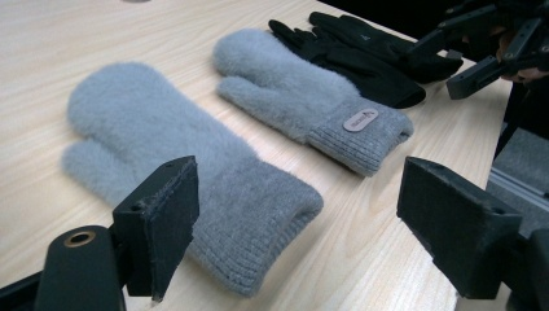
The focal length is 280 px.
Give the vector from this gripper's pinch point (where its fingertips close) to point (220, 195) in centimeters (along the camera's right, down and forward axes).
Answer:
(-4.3, 1.7, 6.1)

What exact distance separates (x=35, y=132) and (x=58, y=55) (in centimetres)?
12.3

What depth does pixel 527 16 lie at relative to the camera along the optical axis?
0.247 metres

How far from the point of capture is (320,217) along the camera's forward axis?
203mm

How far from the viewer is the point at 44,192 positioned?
0.623 feet

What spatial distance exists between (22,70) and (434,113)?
428 mm

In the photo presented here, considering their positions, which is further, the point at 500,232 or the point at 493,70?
the point at 493,70

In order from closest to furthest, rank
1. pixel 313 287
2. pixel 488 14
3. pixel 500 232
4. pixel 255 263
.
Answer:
pixel 500 232
pixel 255 263
pixel 313 287
pixel 488 14

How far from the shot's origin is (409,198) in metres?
0.093

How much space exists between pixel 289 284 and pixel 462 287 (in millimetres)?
113

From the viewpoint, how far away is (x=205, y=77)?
11.96 inches

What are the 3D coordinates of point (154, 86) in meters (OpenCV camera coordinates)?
(-0.098, -0.057, 0.229)

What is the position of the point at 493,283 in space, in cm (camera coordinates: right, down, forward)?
(5.3, 3.1, 6.8)

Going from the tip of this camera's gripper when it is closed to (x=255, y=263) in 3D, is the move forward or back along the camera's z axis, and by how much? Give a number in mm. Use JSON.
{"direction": "forward", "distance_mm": 28}

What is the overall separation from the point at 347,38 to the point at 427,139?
0.614 ft

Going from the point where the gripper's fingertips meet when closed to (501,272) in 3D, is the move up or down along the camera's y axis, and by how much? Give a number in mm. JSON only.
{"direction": "down", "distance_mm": 21}

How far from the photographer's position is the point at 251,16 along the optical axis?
0.426 meters

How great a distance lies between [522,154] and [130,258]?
173.9 cm

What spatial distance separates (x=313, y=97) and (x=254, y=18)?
0.242 metres

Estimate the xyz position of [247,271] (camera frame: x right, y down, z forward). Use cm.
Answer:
(-1.3, 5.8, 14.1)

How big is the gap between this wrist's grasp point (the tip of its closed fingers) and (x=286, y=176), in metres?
0.073

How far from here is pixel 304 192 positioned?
0.567 feet

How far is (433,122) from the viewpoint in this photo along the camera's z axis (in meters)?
0.297

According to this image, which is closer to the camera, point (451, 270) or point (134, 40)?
point (451, 270)

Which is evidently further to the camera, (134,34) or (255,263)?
(134,34)

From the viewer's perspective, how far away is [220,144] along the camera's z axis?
0.205 meters

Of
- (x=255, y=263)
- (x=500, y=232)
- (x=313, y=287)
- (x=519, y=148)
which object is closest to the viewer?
(x=500, y=232)
